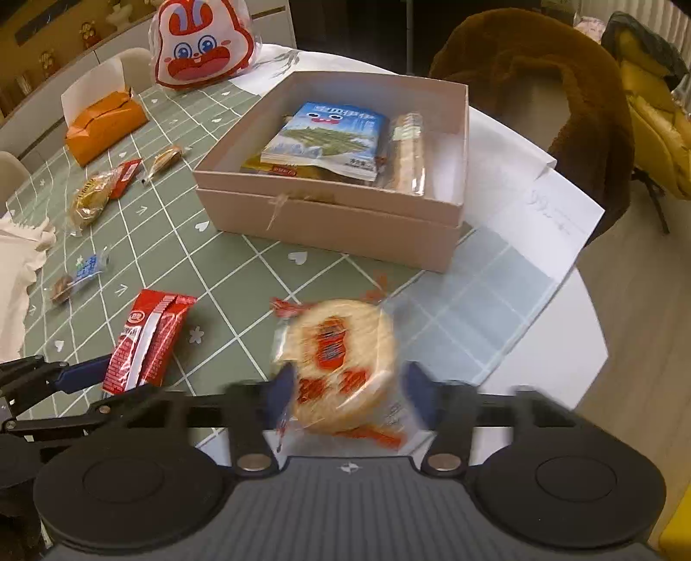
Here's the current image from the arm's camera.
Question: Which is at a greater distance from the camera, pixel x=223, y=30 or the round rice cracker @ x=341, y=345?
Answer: pixel x=223, y=30

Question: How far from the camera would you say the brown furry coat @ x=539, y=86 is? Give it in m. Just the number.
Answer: 0.45

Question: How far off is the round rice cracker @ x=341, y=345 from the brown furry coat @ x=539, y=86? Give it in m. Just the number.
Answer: 0.64

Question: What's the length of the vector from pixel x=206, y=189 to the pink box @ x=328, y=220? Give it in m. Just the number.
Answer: 0.10

